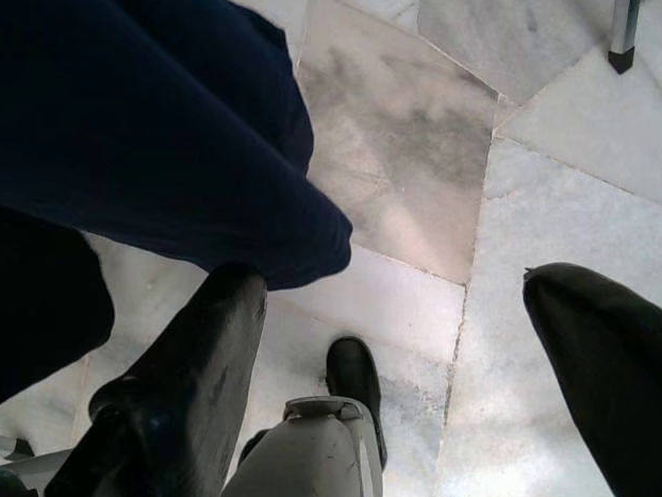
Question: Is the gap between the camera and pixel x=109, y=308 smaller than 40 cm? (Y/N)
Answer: N

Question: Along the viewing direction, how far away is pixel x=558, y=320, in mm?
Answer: 88 mm

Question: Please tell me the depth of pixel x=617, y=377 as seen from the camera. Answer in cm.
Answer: 7.2 cm

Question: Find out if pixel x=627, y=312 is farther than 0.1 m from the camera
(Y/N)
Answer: N

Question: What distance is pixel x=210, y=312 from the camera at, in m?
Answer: 0.074 m

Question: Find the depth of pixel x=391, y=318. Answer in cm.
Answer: 60.8 cm

